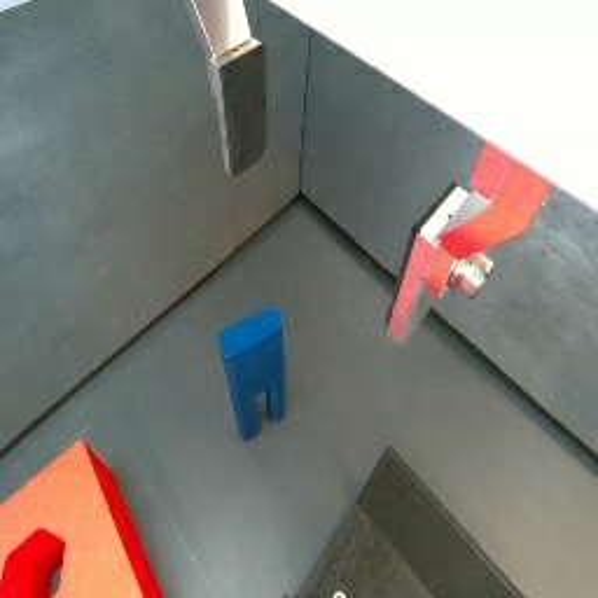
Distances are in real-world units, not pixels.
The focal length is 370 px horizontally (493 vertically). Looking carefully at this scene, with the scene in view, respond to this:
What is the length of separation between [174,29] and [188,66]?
0.026 metres

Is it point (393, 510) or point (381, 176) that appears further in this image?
point (381, 176)

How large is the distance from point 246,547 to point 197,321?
0.156m

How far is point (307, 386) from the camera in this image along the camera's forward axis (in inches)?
12.30

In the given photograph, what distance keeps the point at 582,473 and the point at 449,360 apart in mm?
112

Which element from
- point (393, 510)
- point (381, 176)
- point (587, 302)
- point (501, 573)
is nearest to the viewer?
point (501, 573)

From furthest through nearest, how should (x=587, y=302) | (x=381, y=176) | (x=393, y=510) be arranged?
(x=381, y=176) → (x=587, y=302) → (x=393, y=510)

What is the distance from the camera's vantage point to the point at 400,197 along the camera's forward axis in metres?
0.355

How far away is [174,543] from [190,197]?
22.2 centimetres

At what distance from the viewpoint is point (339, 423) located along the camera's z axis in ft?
0.974

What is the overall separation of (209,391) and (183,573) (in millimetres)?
103

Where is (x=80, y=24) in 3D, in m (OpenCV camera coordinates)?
(-0.172, -0.169, 0.294)

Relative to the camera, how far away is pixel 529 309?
29.8 cm

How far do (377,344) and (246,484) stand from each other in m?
0.145

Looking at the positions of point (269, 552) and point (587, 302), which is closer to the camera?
point (269, 552)

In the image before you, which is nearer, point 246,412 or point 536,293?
point 246,412

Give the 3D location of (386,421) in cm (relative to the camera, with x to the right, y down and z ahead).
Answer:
(7.7, 7.3, 29.7)

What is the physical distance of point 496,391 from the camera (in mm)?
310

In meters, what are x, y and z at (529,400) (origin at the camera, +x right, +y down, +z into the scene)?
(0.200, 0.063, 0.306)

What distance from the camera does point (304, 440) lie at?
0.954 feet

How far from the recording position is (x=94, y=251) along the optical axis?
1.004 feet

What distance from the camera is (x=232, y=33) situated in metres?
0.111

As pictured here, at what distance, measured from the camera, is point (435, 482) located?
275 mm
